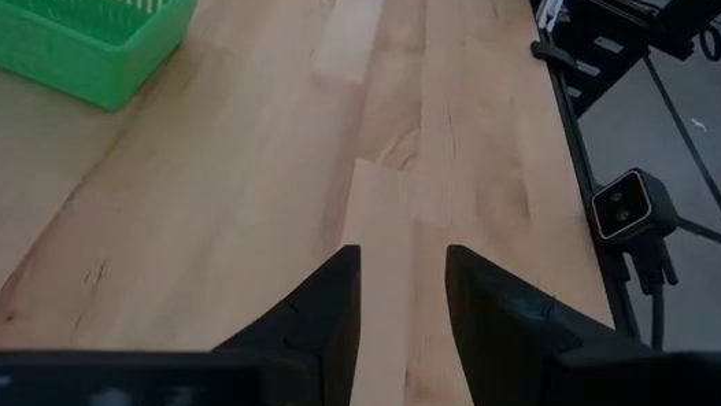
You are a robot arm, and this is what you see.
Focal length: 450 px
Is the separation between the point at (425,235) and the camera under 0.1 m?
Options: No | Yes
No
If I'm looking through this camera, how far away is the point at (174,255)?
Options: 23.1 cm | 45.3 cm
23.1 cm
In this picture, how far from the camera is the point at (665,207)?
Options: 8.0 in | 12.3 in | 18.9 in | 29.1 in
12.3 in
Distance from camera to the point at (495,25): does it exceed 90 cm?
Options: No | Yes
No
